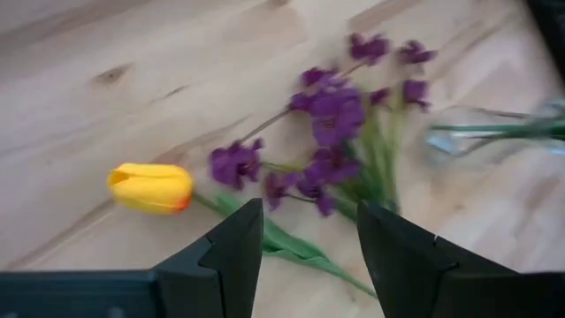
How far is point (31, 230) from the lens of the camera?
0.571 ft

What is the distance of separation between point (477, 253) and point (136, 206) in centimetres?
34.3

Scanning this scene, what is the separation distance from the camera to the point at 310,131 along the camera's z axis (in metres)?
0.248

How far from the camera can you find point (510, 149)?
34.6cm

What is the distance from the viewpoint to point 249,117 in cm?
22.9

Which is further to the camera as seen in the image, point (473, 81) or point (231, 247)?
point (473, 81)

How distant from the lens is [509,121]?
0.350 meters

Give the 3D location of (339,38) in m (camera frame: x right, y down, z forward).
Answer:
(0.054, -0.113, 0.267)

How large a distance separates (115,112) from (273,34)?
13.8cm

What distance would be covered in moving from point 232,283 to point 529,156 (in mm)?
441

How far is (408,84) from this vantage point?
0.292m

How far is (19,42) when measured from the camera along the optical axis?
0.590 feet

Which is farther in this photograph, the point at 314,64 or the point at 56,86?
the point at 314,64

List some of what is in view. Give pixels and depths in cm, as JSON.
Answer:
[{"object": "yellow tulip", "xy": [151, 187], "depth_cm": 16.8}]

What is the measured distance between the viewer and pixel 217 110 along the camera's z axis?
22.1 centimetres

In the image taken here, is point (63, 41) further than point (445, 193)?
No

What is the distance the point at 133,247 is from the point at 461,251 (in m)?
0.195

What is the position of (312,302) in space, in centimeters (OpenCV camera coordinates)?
(2.5, 12.0, 23.6)
